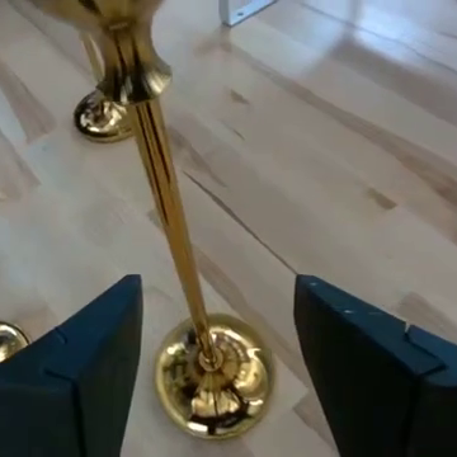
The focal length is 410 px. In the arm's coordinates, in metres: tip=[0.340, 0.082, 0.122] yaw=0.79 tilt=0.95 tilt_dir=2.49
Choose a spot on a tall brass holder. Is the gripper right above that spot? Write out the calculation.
Tall brass holder: at (213, 357)
Going straight down, the gripper lands at: (253, 395)
Offset right in the image ≈ -0.018 m
Offset up in the image ≈ 0.016 m
Image right, in the arm's axes = (cos(yaw), sin(yaw)) = (cos(0.79), sin(0.79)) = (0.704, 0.710)
Image up, in the arm's axes = (-sin(yaw), cos(yaw)) = (-0.710, 0.704)
Move = offset right · image right + offset up · image up = -0.018 · (0.704, 0.710) + 0.016 · (-0.710, 0.704) = (-0.024, -0.002) m
Target = tip + move = (0.340, 0.082) + (-0.024, -0.002) = (0.316, 0.080) m
Length of the move = √((-0.024)² + (-0.002)²) = 0.024 m
Lined up (within 0.02 m)? 0.024 ≥ 0.02, so no
